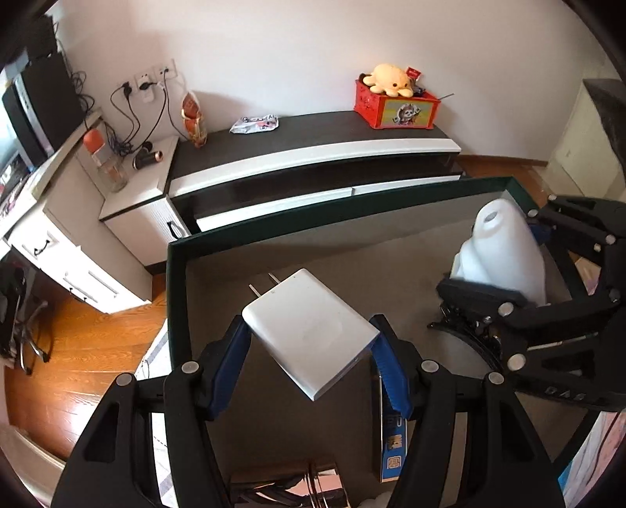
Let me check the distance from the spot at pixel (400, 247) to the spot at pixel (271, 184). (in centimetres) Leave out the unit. 69.8
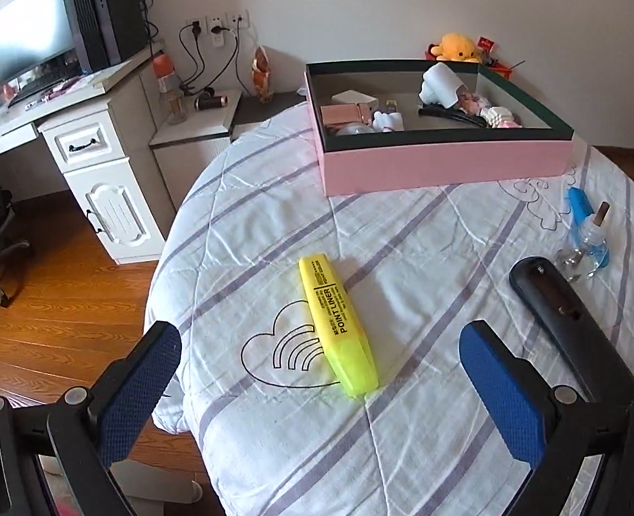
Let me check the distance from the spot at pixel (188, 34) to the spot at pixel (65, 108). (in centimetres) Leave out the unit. 60.3
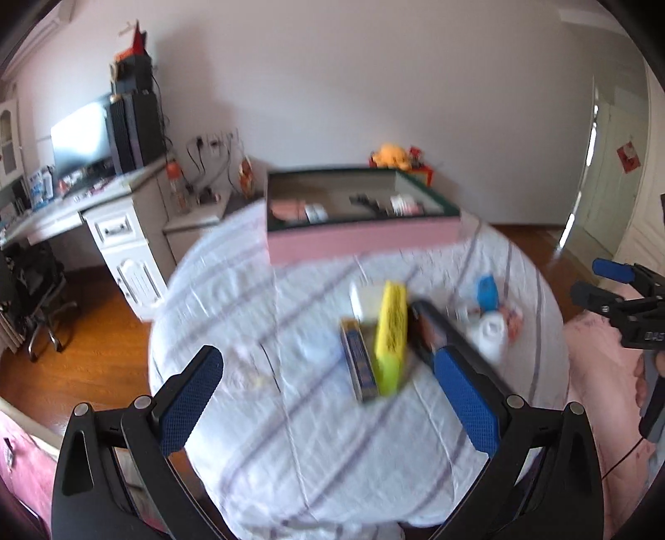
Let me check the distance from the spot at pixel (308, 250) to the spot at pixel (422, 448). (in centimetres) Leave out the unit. 25.4
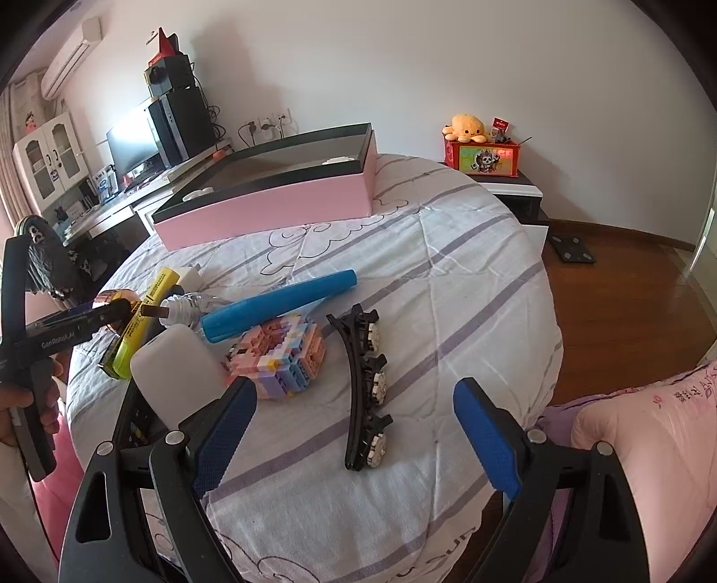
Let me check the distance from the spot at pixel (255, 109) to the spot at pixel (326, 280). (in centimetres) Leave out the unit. 142.7
